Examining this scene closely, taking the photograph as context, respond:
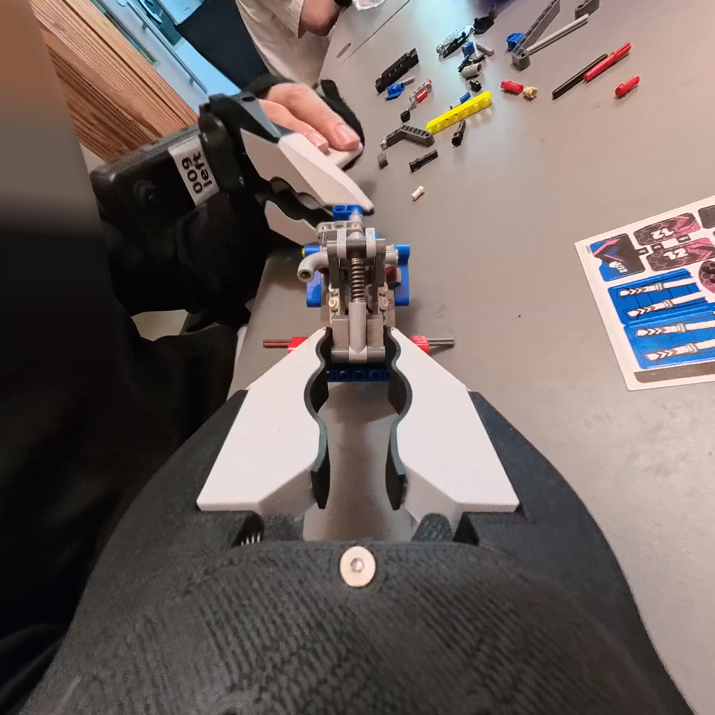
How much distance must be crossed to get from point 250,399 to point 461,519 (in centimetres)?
6.3

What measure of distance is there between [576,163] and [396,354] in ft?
0.539

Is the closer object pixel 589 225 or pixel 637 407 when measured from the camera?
pixel 637 407

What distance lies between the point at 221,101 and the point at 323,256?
134 mm

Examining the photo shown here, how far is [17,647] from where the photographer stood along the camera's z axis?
0.199 m

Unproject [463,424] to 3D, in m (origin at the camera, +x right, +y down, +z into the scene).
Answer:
(0.029, 0.018, 0.082)

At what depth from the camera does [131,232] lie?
203mm

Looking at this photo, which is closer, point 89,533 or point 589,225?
point 589,225

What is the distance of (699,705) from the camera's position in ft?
0.250

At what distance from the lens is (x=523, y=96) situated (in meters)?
0.221

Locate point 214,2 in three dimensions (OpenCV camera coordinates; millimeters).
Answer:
(-503, -1246, 1053)

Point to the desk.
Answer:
(541,445)

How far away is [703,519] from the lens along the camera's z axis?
89mm

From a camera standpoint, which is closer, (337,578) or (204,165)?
(337,578)

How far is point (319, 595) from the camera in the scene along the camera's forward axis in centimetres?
4.6

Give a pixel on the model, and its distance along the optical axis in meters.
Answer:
(358, 286), 0.130 meters

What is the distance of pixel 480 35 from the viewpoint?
0.302 meters

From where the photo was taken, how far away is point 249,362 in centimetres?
27.7

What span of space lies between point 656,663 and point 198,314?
1.667 feet
